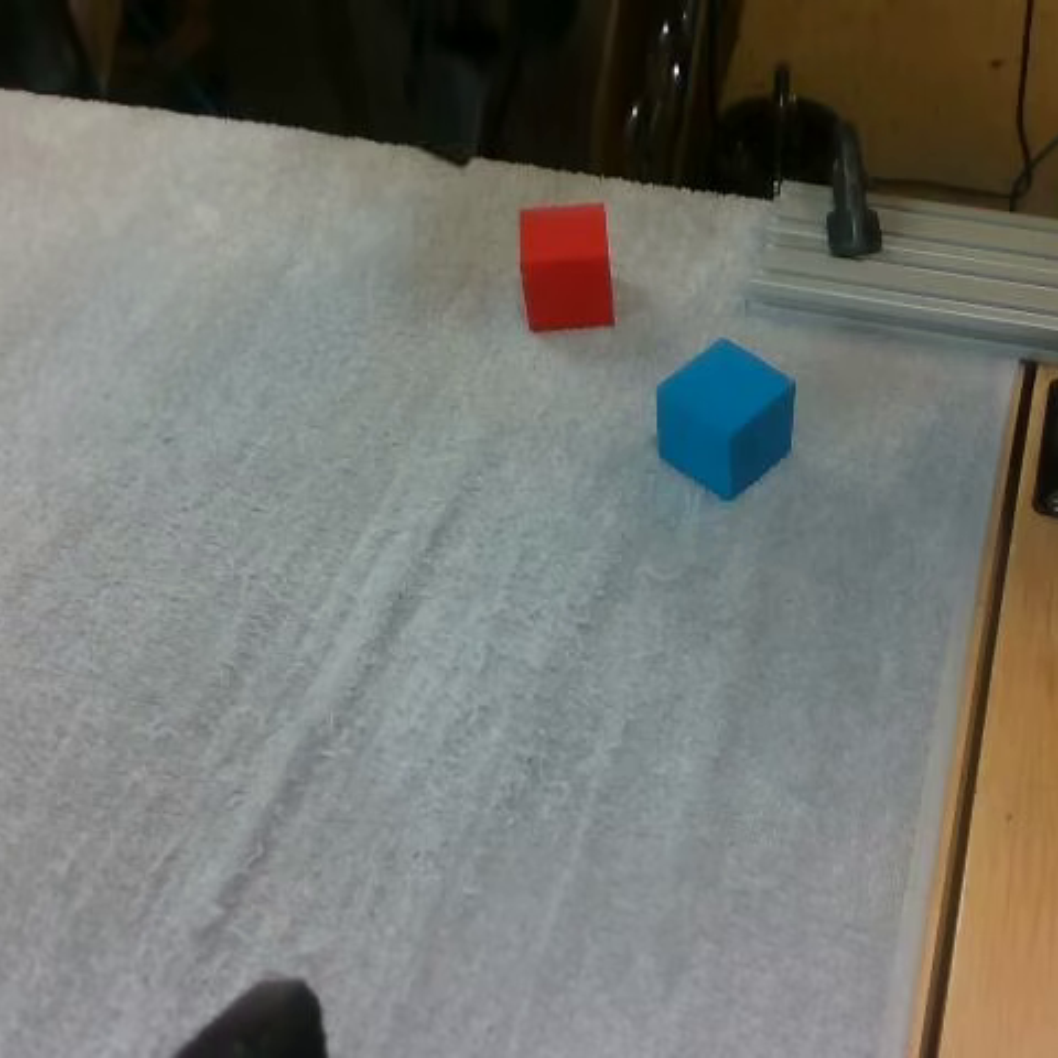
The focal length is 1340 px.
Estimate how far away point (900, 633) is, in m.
0.47
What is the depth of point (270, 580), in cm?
48.2
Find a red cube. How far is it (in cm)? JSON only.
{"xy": [565, 258], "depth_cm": 55.6}
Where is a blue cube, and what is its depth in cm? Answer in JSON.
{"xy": [726, 406], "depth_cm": 50.2}
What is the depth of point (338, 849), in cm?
42.0
